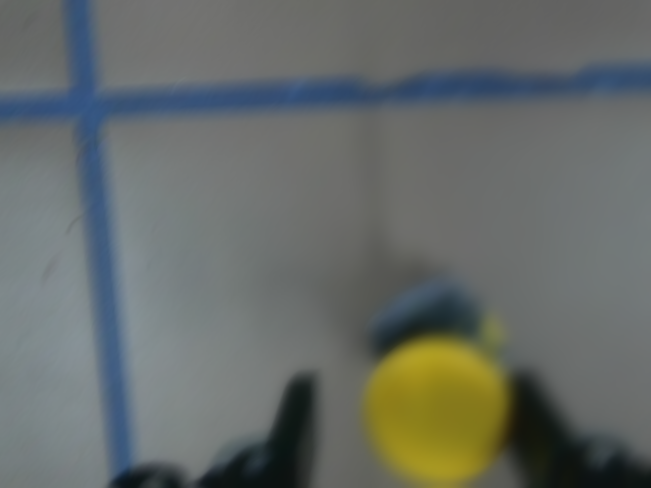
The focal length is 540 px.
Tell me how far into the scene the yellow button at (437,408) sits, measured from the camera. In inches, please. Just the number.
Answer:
5.8
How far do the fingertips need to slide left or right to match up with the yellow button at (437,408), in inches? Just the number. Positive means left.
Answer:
-0.3
